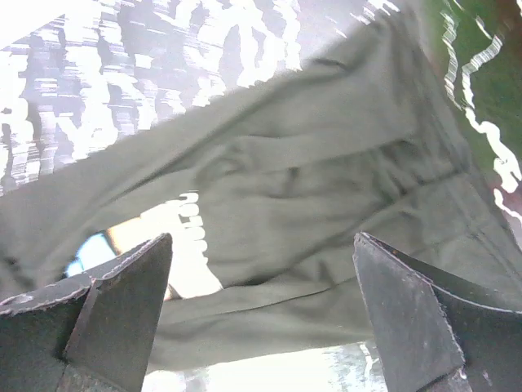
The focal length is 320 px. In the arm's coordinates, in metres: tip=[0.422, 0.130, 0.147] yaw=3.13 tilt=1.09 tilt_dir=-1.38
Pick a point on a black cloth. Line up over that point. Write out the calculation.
Black cloth: pixel (338, 149)
Where the gripper would land: (318, 248)
Offset right in the image ≈ 0.021 m
Offset up in the image ≈ 0.085 m
Image right, in the arm's axes = (cos(yaw), sin(yaw)) = (cos(3.13), sin(3.13)) = (-1.000, 0.012)
Image up, in the arm's axes = (-sin(yaw), cos(yaw)) = (-0.012, -1.000)
Move = offset right * image right + offset up * image up = 0.021 * (-1.000, 0.012) + 0.085 * (-0.012, -1.000) = (-0.022, -0.085) m
Goal = tip + move = (0.422, 0.130) + (-0.022, -0.085) = (0.400, 0.045) m
Length of the move = sqrt((-0.022)^2 + (-0.085)^2) = 0.088 m
Lined up before moving (within 0.02 m)? 0.088 >= 0.02, so no
